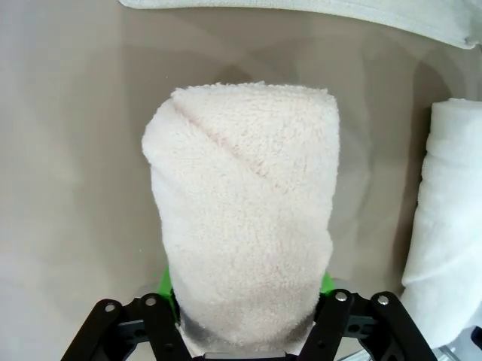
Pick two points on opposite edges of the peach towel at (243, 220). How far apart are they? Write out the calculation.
Physical span ≈ 6.0 cm
Edge pixels: (161, 223), (329, 217)
Apparent span = √((329 - 161)² + (223 - 217)²) = 168 px
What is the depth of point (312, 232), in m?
0.092
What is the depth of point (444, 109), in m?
0.139
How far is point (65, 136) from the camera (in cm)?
12.4
